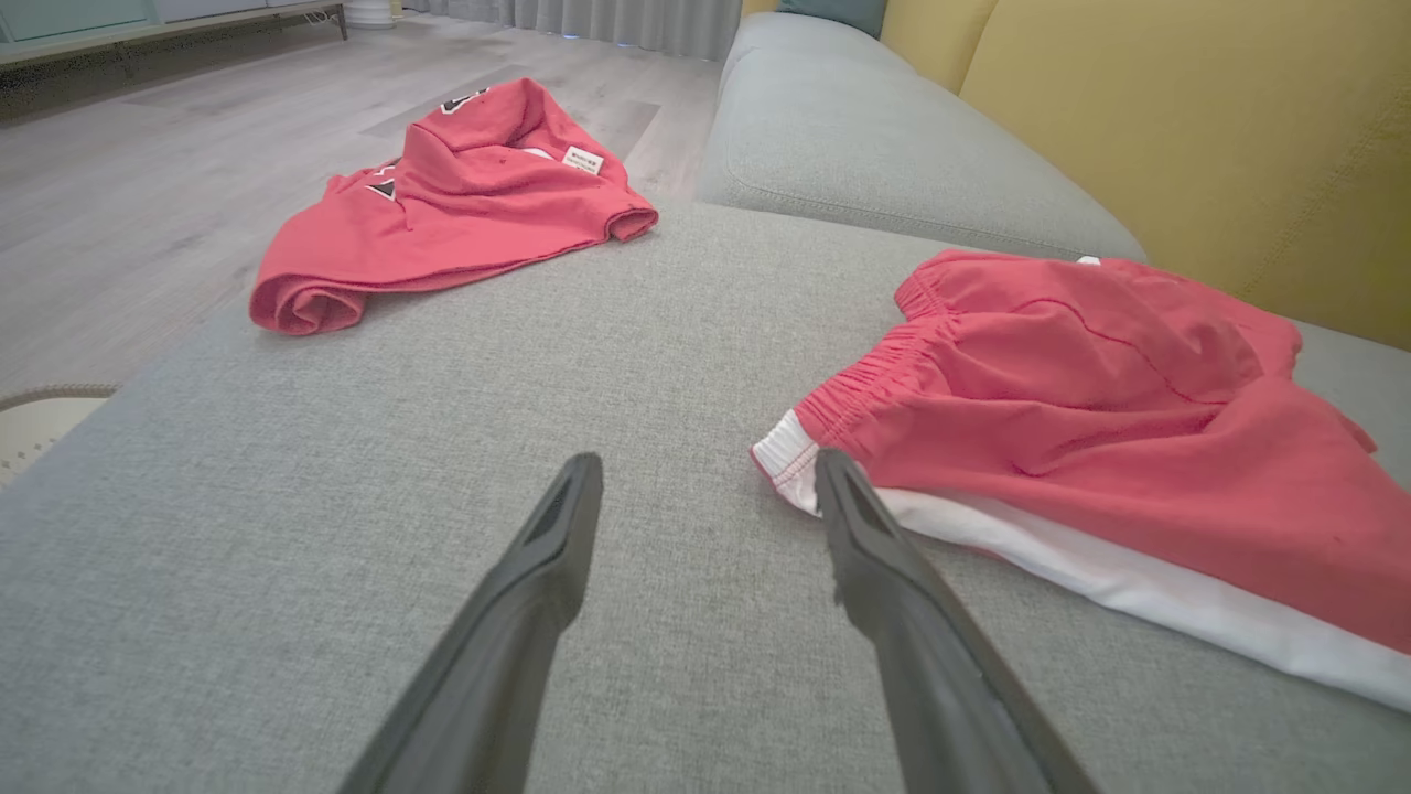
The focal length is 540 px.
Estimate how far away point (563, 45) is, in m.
2.891
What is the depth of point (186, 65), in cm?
177.5
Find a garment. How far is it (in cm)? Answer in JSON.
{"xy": [423, 224], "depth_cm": 32.8}
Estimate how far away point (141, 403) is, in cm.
21.4
